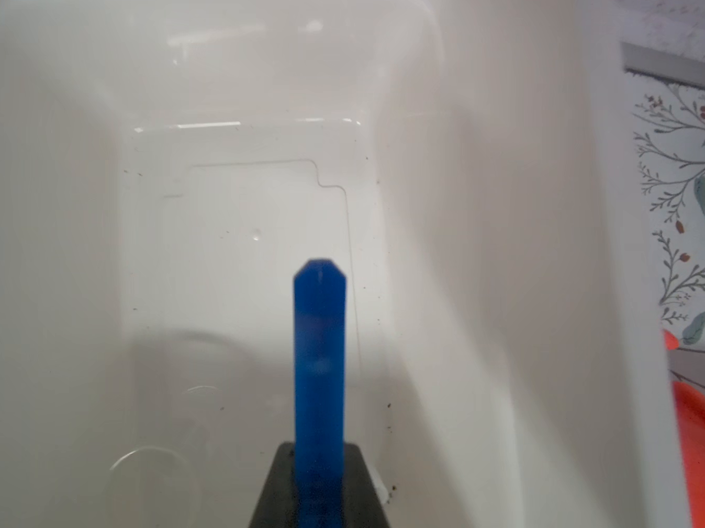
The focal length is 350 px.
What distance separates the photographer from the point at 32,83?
0.153 m

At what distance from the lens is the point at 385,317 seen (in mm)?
261

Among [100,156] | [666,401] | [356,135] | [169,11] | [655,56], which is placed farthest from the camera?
[655,56]

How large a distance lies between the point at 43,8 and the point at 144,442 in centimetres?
23.1

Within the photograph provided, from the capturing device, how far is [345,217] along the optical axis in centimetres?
26.2

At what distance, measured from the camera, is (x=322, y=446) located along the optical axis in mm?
73

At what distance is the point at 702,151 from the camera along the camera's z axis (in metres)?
0.325

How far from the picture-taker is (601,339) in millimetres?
108

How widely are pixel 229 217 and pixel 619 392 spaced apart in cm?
22.4

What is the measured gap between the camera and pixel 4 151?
5.43 inches

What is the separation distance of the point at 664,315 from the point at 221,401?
351 millimetres

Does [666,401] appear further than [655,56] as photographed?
No

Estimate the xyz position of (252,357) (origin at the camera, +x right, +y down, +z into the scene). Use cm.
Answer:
(-7.0, 6.1, 23.9)

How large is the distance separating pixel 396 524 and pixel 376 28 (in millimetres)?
297

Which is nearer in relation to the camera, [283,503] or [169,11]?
[283,503]

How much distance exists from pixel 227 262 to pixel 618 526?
0.224 meters

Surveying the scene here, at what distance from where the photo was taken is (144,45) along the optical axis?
17.4 cm

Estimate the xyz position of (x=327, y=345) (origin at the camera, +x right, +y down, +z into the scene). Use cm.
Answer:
(-0.5, 1.5, 7.0)

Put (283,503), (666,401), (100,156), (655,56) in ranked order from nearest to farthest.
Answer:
(283,503)
(666,401)
(100,156)
(655,56)

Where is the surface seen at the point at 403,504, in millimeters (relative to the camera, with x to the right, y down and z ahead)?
(35, 160, 254)

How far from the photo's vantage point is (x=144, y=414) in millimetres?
223

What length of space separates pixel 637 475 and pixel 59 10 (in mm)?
263

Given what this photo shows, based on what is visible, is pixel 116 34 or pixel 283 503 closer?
pixel 283 503
